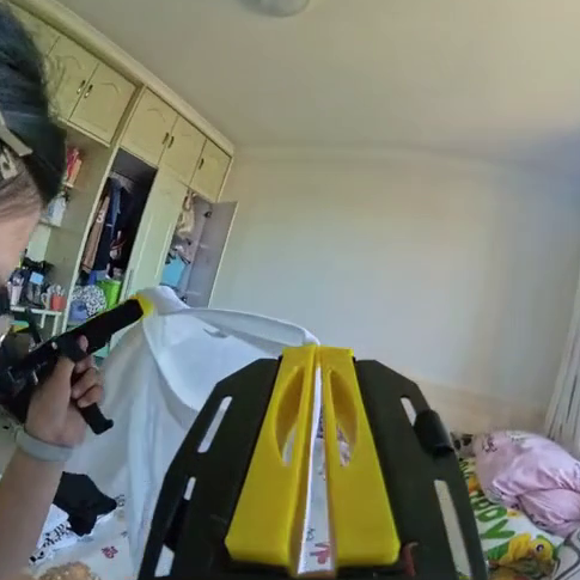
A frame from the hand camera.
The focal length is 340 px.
1. dist the point at x=339, y=304 to the point at x=536, y=423?
(A) 6 feet (B) 3 feet (C) 4 feet
A
2. dist the point at x=373, y=458 to the point at x=140, y=224?
(A) 33 feet (B) 10 feet (C) 18 feet (D) 5 feet
B
3. dist the point at x=444, y=364 to the point at x=514, y=319? A rough figure will do.
2 feet
4. How far is the point at x=444, y=380 from me, looking through this camera?
(A) 13 feet (B) 7 feet (C) 4 feet (D) 2 feet
B
5. Which lies at the greater depth: the point at x=339, y=304 or the point at x=444, y=364?
(A) the point at x=444, y=364 (B) the point at x=339, y=304
B
6. Looking at this photo, what's the depth of the point at x=514, y=319?
(A) 15 feet (B) 10 feet (C) 7 feet (D) 5 feet
C
7. From this vantage point, how far off is the point at x=140, y=224?
(A) 9 feet (B) 6 feet
A
8. Tell me how far into the scene the point at x=536, y=423 sits, measured from the camera.
(A) 3 feet (B) 6 feet
B
